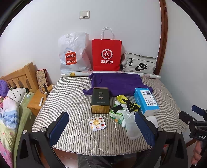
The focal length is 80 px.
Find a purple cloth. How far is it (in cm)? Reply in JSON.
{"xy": [116, 84], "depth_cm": 52.6}
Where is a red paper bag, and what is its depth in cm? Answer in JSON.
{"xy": [106, 55], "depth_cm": 58.2}
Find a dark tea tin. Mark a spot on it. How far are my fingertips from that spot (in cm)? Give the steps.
Where the fingertips would meet: pixel (102, 110), depth ≈ 13.1 cm
Dark tea tin: pixel (100, 100), depth ≈ 32.8 cm
Ahead = object depth - fingertip depth = 32.8 - 13.1 = 19.7 cm
Right of the fingertips ≈ -0.8 cm
Down from the fingertips ≈ 1.1 cm
Straight-line distance = sqrt(ahead^2 + right^2 + down^2) = sqrt(19.7^2 + (-0.8)^2 + 1.1^2) = 19.7 cm
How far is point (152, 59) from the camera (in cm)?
59.5
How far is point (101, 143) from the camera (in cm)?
24.4
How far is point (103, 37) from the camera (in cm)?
58.6
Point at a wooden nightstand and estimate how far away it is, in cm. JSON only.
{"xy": [37, 100], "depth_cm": 59.4}
